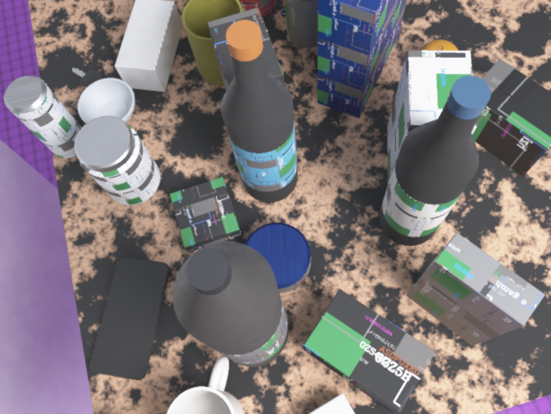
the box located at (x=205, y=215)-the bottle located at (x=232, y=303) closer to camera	bottle
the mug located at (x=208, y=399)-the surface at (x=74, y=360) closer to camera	mug located at (x=208, y=399)
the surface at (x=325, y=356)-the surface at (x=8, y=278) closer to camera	surface at (x=325, y=356)
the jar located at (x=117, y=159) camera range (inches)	24.7
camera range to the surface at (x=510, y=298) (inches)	19.5
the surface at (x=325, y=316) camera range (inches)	23.9
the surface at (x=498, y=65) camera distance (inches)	26.9
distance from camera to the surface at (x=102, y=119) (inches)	25.5
